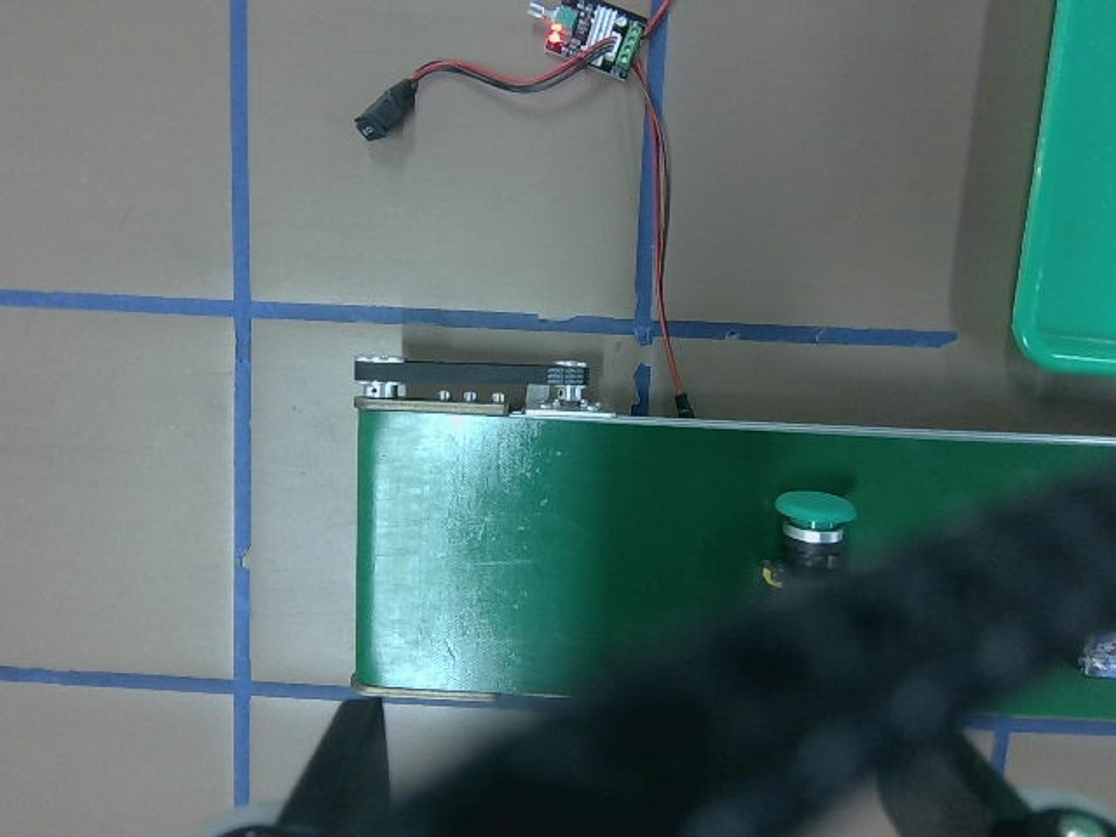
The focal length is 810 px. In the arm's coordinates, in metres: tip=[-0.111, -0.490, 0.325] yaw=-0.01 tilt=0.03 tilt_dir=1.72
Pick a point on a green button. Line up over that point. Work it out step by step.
Green button: at (815, 510)
Where the gripper would land: (593, 492)
Offset right in the picture ≈ 0.109 m
Offset up in the picture ≈ -0.009 m
Picture right, in the arm's axes = (cos(yaw), sin(yaw)) = (cos(-0.01), sin(-0.01)) = (1.000, -0.010)
Picture up, in the arm's axes = (-sin(yaw), cos(yaw)) = (0.010, 1.000)
Move = offset right × picture right + offset up × picture up = 0.109 × (1.000, -0.010) + (-0.009) × (0.010, 1.000) = (0.109, -0.010) m
Target = tip + move = (-0.111, -0.490) + (0.109, -0.010) = (-0.002, -0.500) m
Distance to move = √(0.109² + (-0.010)²) = 0.109 m
Already lined up (within 0.02 m)? 0.109 ≥ 0.02, so no
